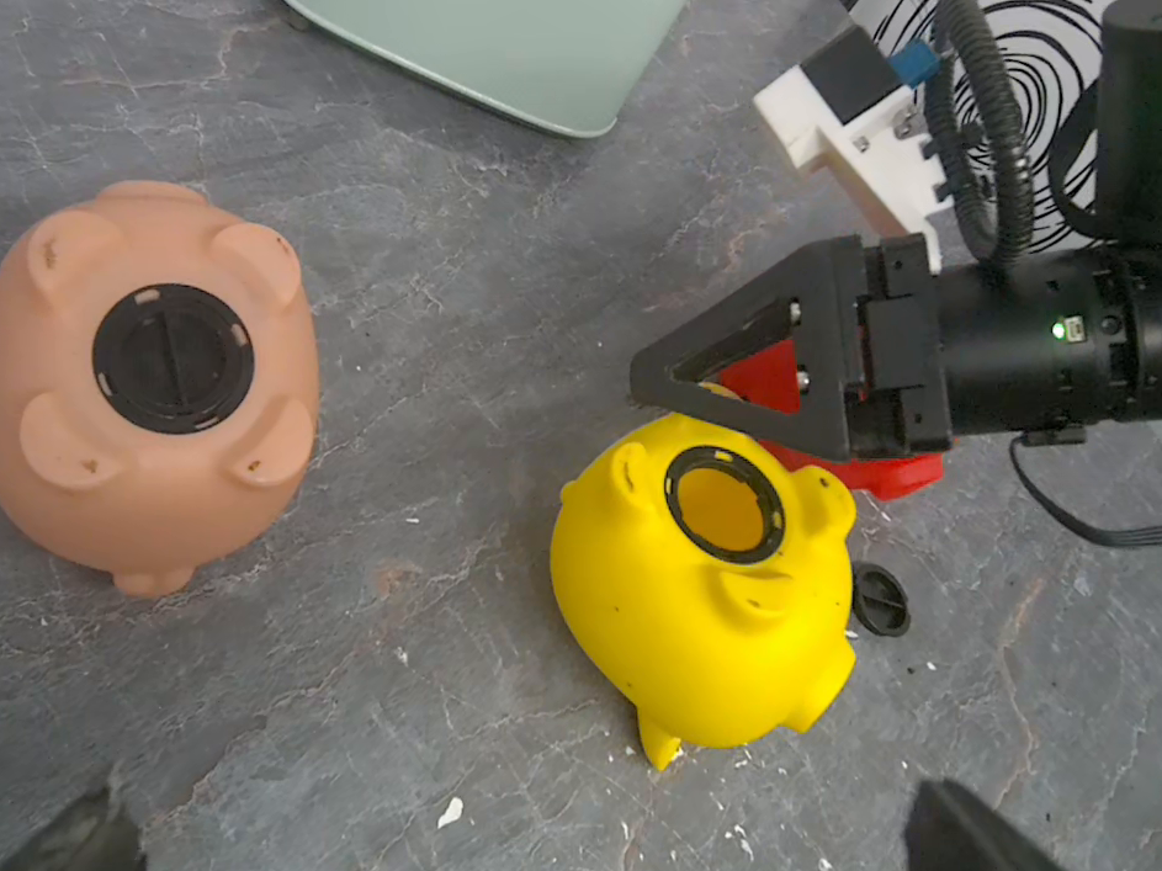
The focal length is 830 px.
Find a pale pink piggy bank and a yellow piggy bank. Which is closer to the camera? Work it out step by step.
Pale pink piggy bank: at (144, 381), depth: about 23.8 cm
Yellow piggy bank: at (705, 588), depth: about 27.8 cm
Compare the depths: 23.8 < 27.8
Answer: pale pink piggy bank
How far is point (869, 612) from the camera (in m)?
0.423
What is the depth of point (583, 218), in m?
0.497
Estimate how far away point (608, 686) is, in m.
0.348
